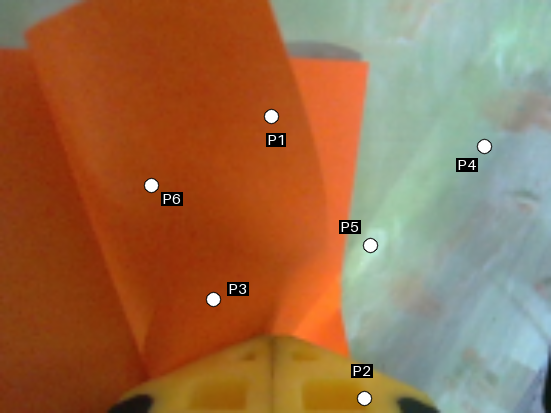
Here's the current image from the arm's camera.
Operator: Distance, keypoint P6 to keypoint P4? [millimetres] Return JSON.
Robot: {"value_mm": 144}
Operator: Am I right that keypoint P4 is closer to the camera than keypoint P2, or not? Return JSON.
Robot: {"value": false}
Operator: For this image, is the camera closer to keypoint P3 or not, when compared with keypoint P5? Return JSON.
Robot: {"value": true}
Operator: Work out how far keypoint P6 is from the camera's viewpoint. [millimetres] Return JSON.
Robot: {"value_mm": 60}
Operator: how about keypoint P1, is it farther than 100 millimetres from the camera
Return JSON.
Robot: {"value": false}
